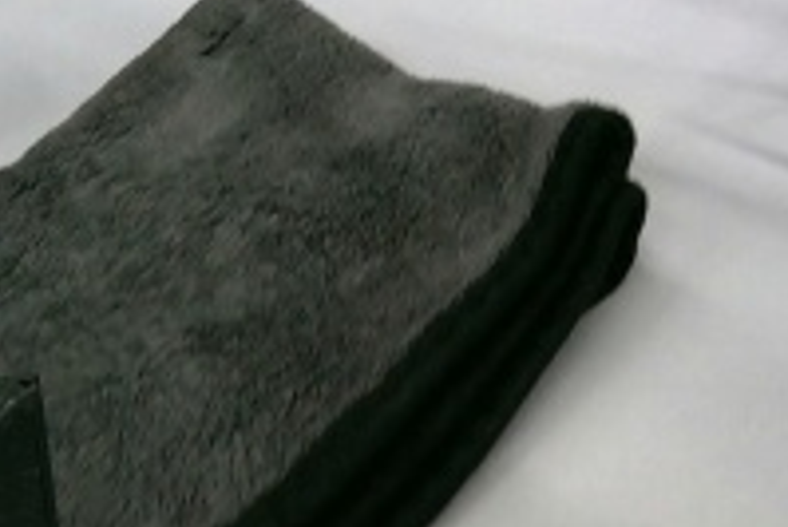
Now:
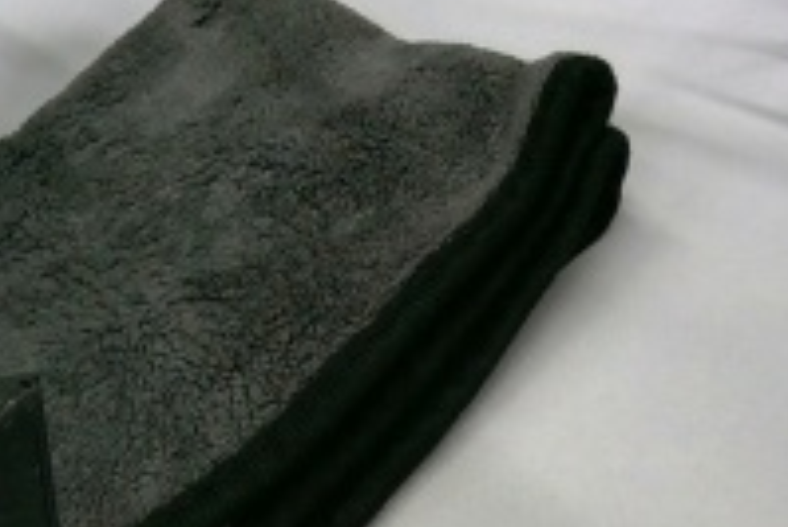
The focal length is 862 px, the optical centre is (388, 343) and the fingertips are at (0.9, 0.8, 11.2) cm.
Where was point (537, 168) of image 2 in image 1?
[551, 222]
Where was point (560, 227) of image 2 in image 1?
[574, 283]
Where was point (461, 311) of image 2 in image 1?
[470, 370]
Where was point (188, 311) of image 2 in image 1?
[189, 362]
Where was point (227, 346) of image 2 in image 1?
[228, 403]
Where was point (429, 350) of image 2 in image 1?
[437, 412]
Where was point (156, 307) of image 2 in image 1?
[156, 356]
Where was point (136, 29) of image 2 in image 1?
[142, 58]
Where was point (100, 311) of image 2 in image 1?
[99, 358]
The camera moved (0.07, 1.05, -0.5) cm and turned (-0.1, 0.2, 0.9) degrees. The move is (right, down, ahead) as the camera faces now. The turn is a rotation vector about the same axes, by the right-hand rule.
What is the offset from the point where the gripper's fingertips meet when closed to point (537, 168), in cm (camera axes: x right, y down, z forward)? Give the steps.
Same point in image 1: (551, 222)
Lens distortion: small
With the camera's turn undone = (551, 222) rotated by (0.1, -0.2, -0.9) degrees = (546, 218)
Shift in y = 218 − 168 = 50 px
Pixels from centre = 218 − 343 = -125 px
Depth = (focal length × move down − pixels from centre × move ahead) / shift = (862 × 1.05 − (-125) × (-0.5)) / 50 = (905.1 − 62.5) / 50 = 842.6 / 50 = 16.9 cm
Right of the camera = (x − centre x) × depth / focal length = (537 − 388) × 16.9 / 862 = 2.9 cm
Down from the camera = (y − centre y) × depth / focal length = (168 − 343) × 16.9 / 862 = -3.4 cm
Offset = (right, down, depth) − fingertips = (2.9, -3.4, 16.9) − (0.9, 0.8, 11.2) = (2.0, -4.2, 5.7) cm
Between the fingers? no
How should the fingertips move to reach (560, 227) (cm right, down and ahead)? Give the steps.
Same point in image 1: (574, 283)
Lens distortion: small
With the camera's turn undone = (574, 283) rotated by (0.1, -0.2, -0.9) degrees = (570, 279)
Shift in y = 279 − 227 = 52 px
Pixels from centre = 279 − 343 = -64 px
Depth = (focal length × move down − pixels from centre × move ahead) / shift = (862 × 1.05 − (-64) × (-0.5)) / 52 = (905.1 − 32) / 52 = 873.1 / 52 = 16.8 cm
Right of the camera = (x − centre x) × depth / focal length = (560 − 388) × 16.8 / 862 = 3.4 cm
Down from the camera = (y − centre y) × depth / focal length = (227 − 343) × 16.8 / 862 = -2.3 cm
Offset = (right, down, depth) − fingertips = (3.4, -2.3, 16.8) − (0.9, 0.8, 11.2) = (2.5, -3.1, 5.6) cm
Between the fingers? no
